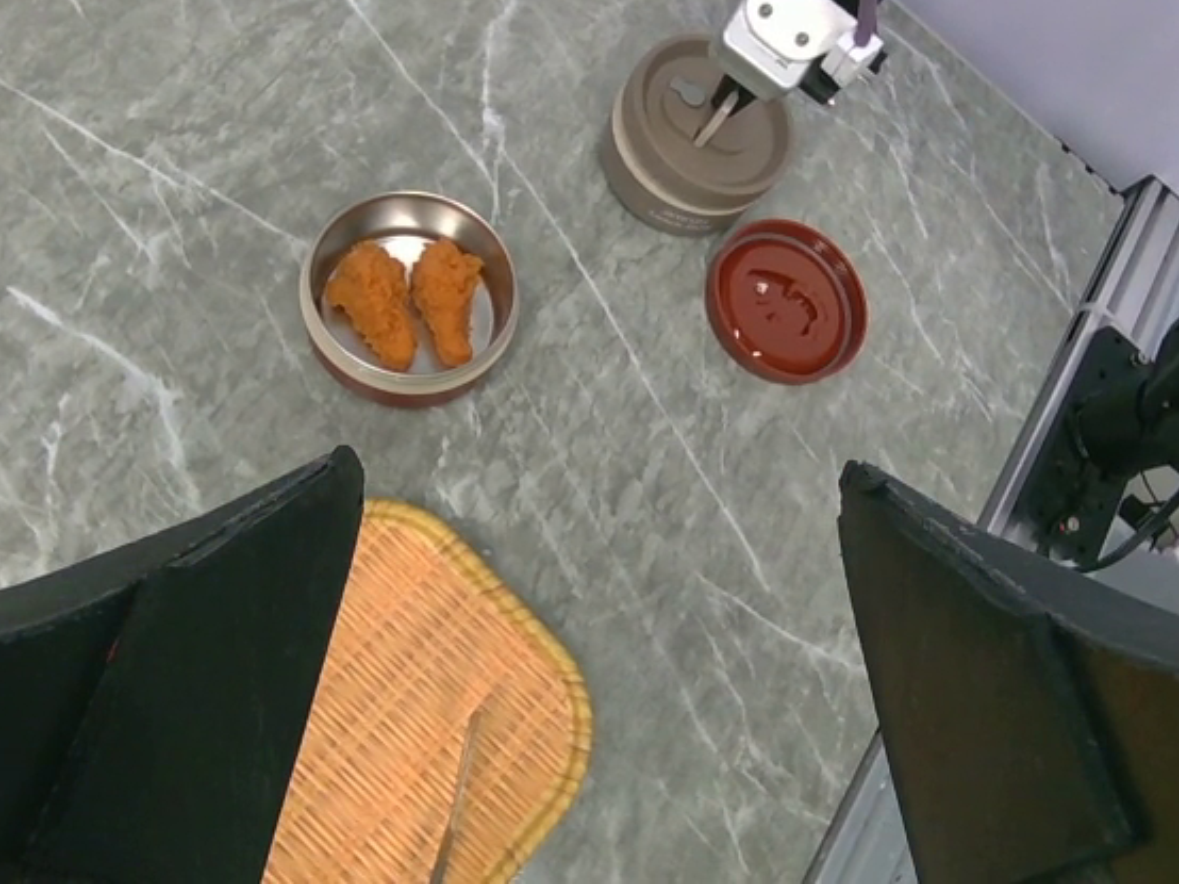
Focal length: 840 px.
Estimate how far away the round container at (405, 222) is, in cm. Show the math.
True size ~ 11.9 cm
Edges: (408, 192), (408, 405)
Size in pixels = 405 - 192 = 213 px
Distance = focal length * true size / size in pixels = 840 * 11.9 / 213 = 46.9 cm
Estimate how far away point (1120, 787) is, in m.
0.063
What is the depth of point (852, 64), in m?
0.350
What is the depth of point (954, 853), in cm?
9.5
